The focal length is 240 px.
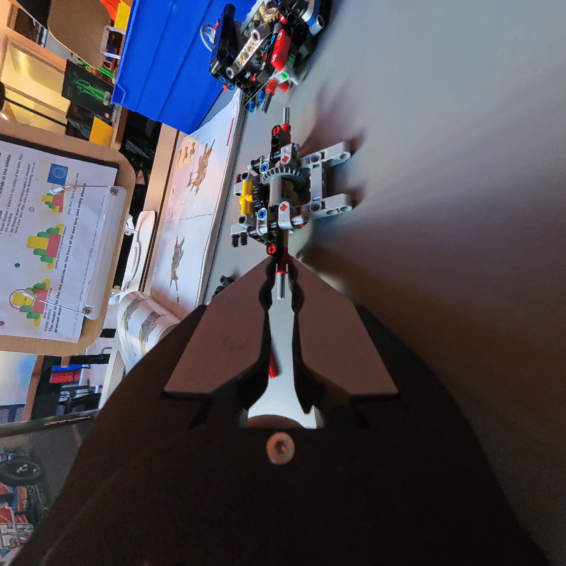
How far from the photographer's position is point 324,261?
14.1 cm

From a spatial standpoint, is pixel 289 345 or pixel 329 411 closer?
pixel 329 411

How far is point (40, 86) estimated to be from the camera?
4275 millimetres

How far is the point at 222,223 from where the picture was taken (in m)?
0.246

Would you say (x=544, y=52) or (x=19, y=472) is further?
(x=19, y=472)

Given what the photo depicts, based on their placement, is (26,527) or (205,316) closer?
(205,316)

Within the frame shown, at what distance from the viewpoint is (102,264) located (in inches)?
14.37

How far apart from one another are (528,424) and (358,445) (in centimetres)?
6.4

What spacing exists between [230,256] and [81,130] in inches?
109.51

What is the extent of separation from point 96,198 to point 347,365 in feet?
1.535

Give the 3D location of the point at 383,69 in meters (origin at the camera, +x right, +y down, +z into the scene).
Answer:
(0.056, -0.119, 0.132)

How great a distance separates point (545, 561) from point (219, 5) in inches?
14.99

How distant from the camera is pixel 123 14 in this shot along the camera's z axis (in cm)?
154.4

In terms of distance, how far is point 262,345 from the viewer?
0.078 m

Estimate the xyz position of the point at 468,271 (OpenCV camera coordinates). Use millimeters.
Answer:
(70, -4, 90)

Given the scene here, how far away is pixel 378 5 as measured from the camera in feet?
0.465

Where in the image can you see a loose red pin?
[273,364]

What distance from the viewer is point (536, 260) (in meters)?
0.077
